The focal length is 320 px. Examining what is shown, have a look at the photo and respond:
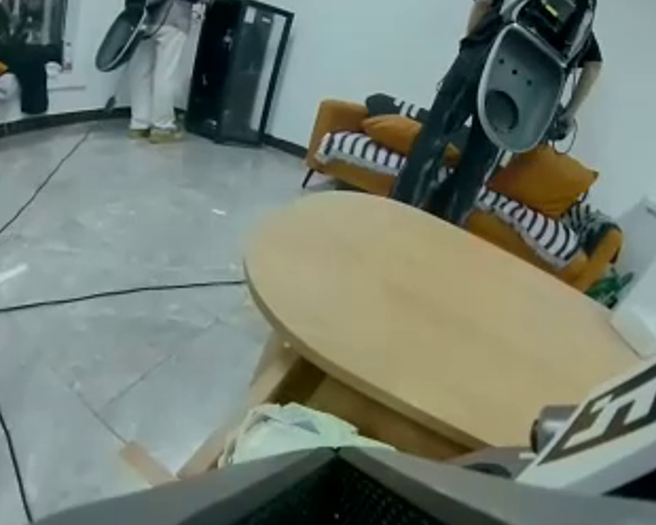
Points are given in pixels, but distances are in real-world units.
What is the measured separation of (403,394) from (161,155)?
195.9 centimetres

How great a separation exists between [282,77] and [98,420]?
2374 millimetres

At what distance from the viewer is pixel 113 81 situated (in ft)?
6.668

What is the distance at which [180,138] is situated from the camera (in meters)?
2.034

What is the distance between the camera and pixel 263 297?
28.6 centimetres

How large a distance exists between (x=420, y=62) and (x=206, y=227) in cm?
163.5

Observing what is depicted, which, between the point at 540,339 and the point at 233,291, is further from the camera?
the point at 233,291

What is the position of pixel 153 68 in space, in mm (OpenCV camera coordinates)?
(-1093, -1237, 1717)

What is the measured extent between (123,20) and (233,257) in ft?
5.548

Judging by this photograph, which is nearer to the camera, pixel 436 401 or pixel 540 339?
pixel 436 401

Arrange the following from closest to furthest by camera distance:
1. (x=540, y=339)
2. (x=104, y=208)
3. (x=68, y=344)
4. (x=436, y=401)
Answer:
1. (x=436, y=401)
2. (x=540, y=339)
3. (x=68, y=344)
4. (x=104, y=208)

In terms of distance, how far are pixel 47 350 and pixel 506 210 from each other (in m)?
1.730

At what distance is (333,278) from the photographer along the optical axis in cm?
34.4

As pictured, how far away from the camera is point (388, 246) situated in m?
0.449

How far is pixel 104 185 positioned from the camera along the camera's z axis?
1264 mm

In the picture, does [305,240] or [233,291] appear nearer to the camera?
[305,240]

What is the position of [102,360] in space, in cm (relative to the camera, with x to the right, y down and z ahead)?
(-50.0, 21.3, 60.1)

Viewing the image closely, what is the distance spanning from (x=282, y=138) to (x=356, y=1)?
110.3cm

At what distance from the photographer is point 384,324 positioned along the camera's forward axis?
0.978 ft

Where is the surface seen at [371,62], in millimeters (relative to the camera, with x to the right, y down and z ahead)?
(281, -1310, 1905)

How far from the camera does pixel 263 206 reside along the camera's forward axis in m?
1.490

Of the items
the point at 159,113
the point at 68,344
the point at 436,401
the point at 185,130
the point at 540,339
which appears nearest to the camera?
the point at 436,401

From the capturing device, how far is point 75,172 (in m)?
1.299
